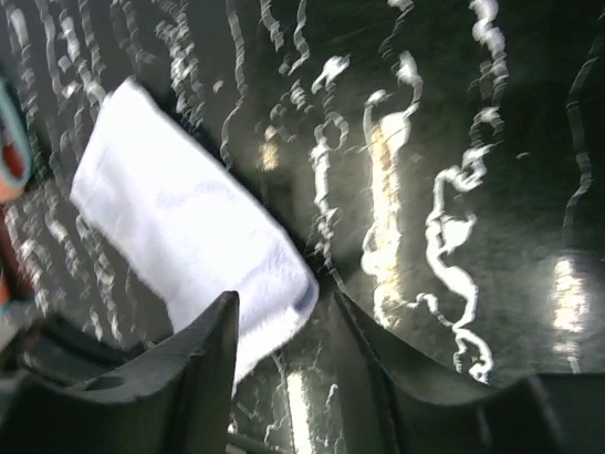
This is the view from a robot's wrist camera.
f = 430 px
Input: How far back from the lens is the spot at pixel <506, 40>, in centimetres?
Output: Maybe 19.5 centimetres.
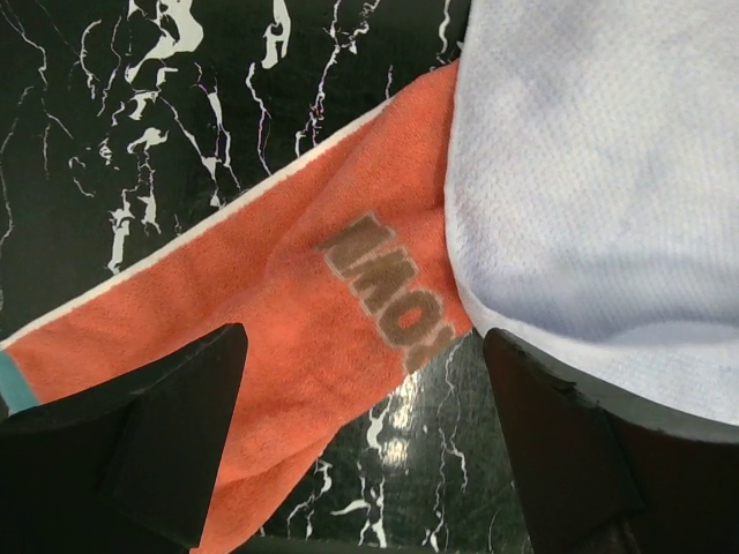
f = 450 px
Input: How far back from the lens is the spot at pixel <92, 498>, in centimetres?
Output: Maybe 7.0 centimetres.
